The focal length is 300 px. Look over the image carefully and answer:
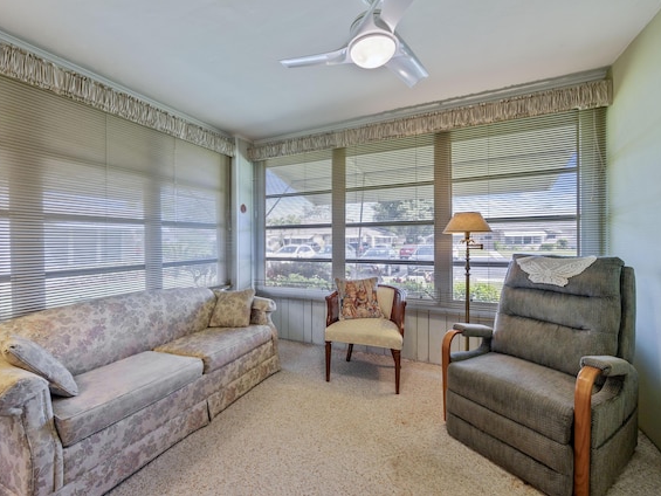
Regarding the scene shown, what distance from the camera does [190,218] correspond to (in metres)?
3.22

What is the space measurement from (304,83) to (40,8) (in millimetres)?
1679

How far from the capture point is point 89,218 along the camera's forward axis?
233 centimetres

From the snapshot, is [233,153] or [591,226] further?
[233,153]

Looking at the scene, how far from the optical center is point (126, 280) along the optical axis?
2.60 m

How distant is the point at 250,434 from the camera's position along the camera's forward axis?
76.0 inches

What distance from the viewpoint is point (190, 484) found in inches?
60.2

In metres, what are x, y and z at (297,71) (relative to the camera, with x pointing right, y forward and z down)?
(-0.26, 2.37, -1.38)

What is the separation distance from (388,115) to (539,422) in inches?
111

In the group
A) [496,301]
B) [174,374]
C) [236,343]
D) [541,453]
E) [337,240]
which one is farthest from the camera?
[337,240]

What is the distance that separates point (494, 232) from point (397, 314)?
1191 millimetres

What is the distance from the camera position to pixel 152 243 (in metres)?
2.82

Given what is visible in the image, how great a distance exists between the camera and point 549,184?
9.00 ft

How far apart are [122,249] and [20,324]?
0.93 meters

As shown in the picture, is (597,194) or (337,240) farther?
(337,240)

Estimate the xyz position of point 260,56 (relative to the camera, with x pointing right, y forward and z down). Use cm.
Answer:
(-51, 216, -138)

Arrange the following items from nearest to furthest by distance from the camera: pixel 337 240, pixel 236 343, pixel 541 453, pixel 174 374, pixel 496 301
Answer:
pixel 541 453 < pixel 174 374 < pixel 236 343 < pixel 496 301 < pixel 337 240

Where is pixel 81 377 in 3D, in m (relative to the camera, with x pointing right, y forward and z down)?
(-1.49, 1.77, 0.77)

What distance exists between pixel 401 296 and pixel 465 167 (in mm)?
1388

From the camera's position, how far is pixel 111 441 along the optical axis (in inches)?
58.8

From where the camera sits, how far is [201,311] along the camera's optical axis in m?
2.78

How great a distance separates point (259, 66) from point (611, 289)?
2.73 m

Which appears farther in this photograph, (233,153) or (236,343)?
(233,153)
